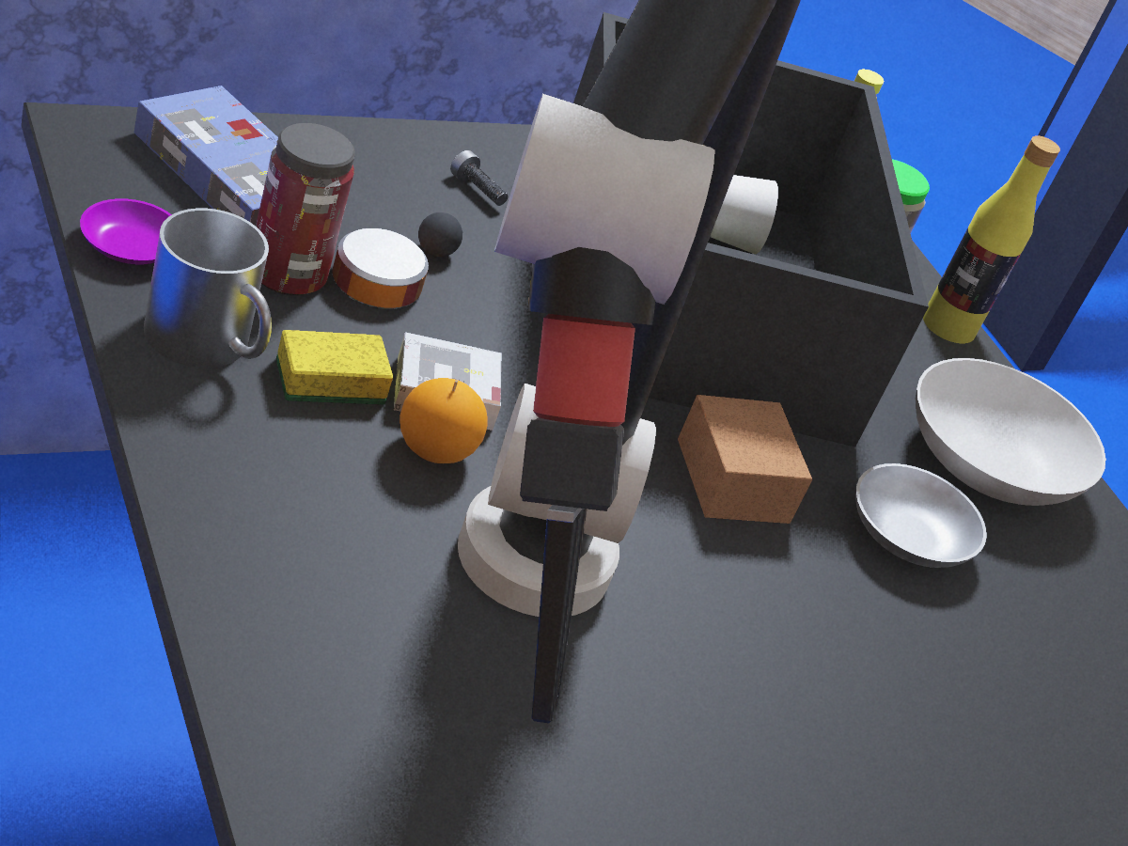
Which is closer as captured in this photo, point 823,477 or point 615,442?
point 615,442

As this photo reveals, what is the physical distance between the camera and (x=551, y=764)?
1263 millimetres

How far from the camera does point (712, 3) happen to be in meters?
1.023

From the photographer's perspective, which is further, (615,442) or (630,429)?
(630,429)

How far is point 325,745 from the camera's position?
1.218 meters

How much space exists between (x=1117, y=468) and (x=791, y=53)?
1408 millimetres

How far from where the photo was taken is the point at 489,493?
1.367 m

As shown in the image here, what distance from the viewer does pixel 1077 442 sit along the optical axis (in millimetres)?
1711

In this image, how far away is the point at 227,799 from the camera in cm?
116.2

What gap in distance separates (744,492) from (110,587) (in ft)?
3.609

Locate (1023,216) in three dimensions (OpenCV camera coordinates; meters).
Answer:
(0.460, -0.207, 1.762)

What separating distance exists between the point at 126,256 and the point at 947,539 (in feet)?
2.545

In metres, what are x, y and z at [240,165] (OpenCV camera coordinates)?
(-0.305, -0.242, 1.655)

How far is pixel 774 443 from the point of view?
153.5 cm

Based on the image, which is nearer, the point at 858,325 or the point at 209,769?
the point at 209,769

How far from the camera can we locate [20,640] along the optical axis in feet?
7.193

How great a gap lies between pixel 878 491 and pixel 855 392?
0.094 metres
